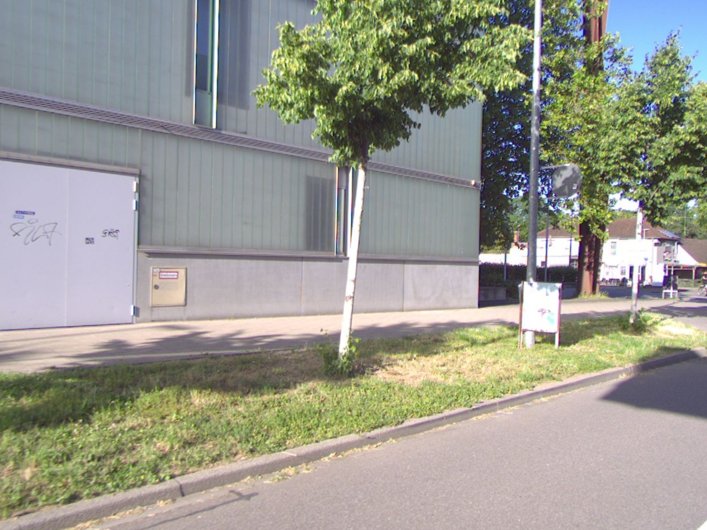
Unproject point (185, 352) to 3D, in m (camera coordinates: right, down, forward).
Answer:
(-2.34, 1.17, 7.85)

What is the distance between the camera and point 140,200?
10581 mm

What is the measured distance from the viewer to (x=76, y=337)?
8372 mm

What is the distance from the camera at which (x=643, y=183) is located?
1451 cm

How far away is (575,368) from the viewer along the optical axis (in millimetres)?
8684

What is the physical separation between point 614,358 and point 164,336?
283 inches

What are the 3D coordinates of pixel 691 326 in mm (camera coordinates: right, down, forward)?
(8768, 1546, 16100)

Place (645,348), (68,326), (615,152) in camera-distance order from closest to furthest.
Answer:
(68,326) < (645,348) < (615,152)

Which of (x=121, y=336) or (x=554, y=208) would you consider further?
(x=554, y=208)

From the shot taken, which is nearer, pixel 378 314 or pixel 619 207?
pixel 378 314

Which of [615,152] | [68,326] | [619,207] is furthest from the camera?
[619,207]

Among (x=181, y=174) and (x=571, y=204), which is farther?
(x=571, y=204)

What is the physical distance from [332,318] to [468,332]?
3085mm

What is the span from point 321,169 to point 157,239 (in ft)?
15.2

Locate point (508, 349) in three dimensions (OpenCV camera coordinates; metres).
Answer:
(2.57, 1.37, 9.99)

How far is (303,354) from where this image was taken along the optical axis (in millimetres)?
8504

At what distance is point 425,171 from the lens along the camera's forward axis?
16.7 metres

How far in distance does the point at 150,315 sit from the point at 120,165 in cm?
274

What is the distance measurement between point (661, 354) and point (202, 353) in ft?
25.6

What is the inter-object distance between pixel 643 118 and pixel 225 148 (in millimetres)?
10232

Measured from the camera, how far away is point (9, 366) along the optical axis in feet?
20.6

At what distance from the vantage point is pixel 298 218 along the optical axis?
13387 millimetres

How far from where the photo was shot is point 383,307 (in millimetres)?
15487
